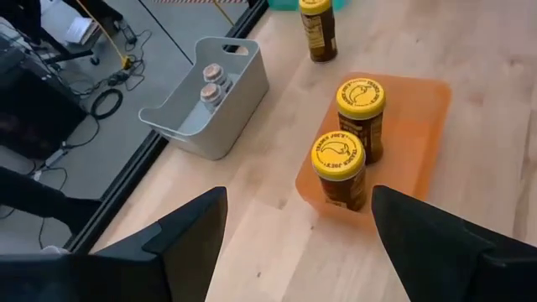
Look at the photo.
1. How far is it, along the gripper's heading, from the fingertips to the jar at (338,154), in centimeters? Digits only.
13.9
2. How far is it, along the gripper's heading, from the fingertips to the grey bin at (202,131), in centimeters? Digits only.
25.7
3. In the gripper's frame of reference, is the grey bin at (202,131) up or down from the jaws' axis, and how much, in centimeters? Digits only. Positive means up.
-4.1
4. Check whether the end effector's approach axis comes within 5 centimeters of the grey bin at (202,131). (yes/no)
no
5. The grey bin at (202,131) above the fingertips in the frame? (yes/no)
yes
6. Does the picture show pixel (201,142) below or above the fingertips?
above
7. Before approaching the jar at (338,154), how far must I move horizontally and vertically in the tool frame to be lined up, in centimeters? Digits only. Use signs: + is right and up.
5.2, -3.1
